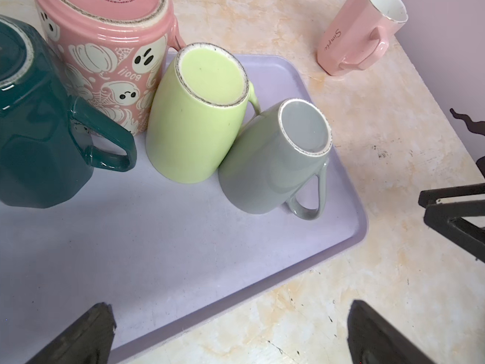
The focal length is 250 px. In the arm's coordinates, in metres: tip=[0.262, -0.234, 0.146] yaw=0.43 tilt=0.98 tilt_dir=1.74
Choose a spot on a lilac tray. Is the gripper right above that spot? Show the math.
Lilac tray: at (138, 256)
Going straight down, the gripper lands at: (171, 313)
Error right in the picture: about -0.032 m
Error up in the picture: about 0.040 m
Picture right, in the arm's axes = (cos(yaw), sin(yaw)) = (cos(0.43), sin(0.43)) = (0.909, 0.417)
Picture up, in the arm's axes = (-sin(yaw), cos(yaw)) = (-0.417, 0.909)
Move = error right * picture right + error up * picture up = -0.032 * (0.909, 0.417) + 0.040 * (-0.417, 0.909) = (-0.046, 0.023) m
Target = tip + move = (0.262, -0.234) + (-0.046, 0.023) = (0.216, -0.211) m
Distance to move = sqrt((-0.046)^2 + 0.023^2) = 0.051 m
Lined up (within 0.02 m)? 0.051 >= 0.02, so no
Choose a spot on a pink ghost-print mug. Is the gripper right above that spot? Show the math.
Pink ghost-print mug: at (104, 43)
Going straight down, the gripper lands at: (171, 313)
Error right in the picture: about -0.072 m
Error up in the picture: about 0.138 m
Picture right, in the arm's axes = (cos(yaw), sin(yaw)) = (cos(0.43), sin(0.43)) = (0.909, 0.417)
Picture up, in the arm's axes = (-sin(yaw), cos(yaw)) = (-0.417, 0.909)
Move = error right * picture right + error up * picture up = -0.072 * (0.909, 0.417) + 0.138 * (-0.417, 0.909) = (-0.123, 0.095) m
Target = tip + move = (0.262, -0.234) + (-0.123, 0.095) = (0.139, -0.139) m
Distance to move = sqrt((-0.123)^2 + 0.095^2) = 0.155 m
Lined up (within 0.02 m)? 0.155 >= 0.02, so no
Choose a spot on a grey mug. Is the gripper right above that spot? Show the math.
Grey mug: at (276, 157)
Going straight down, the gripper lands at: (171, 313)
Error right in the picture: about 0.058 m
Error up in the picture: about 0.102 m
Picture right, in the arm's axes = (cos(yaw), sin(yaw)) = (cos(0.43), sin(0.43)) = (0.909, 0.417)
Picture up, in the arm's axes = (-sin(yaw), cos(yaw)) = (-0.417, 0.909)
Move = error right * picture right + error up * picture up = 0.058 * (0.909, 0.417) + 0.102 * (-0.417, 0.909) = (0.010, 0.117) m
Target = tip + move = (0.262, -0.234) + (0.010, 0.117) = (0.272, -0.117) m
Distance to move = sqrt(0.010^2 + 0.117^2) = 0.117 m
Lined up (within 0.02 m)? 0.117 >= 0.02, so no
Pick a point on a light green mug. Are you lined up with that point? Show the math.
Light green mug: at (196, 119)
Going straight down, the gripper lands at: (171, 313)
Error right in the picture: about -0.008 m (measured parallel to the ground, though from here the point appears right of the landing spot)
Error up in the picture: about 0.116 m
Picture right, in the arm's axes = (cos(yaw), sin(yaw)) = (cos(0.43), sin(0.43)) = (0.909, 0.417)
Picture up, in the arm's axes = (-sin(yaw), cos(yaw)) = (-0.417, 0.909)
Move = error right * picture right + error up * picture up = -0.008 * (0.909, 0.417) + 0.116 * (-0.417, 0.909) = (-0.056, 0.102) m
Target = tip + move = (0.262, -0.234) + (-0.056, 0.102) = (0.206, -0.132) m
Distance to move = sqrt((-0.056)^2 + 0.102^2) = 0.116 m
Lined up (within 0.02 m)? 0.116 >= 0.02, so no
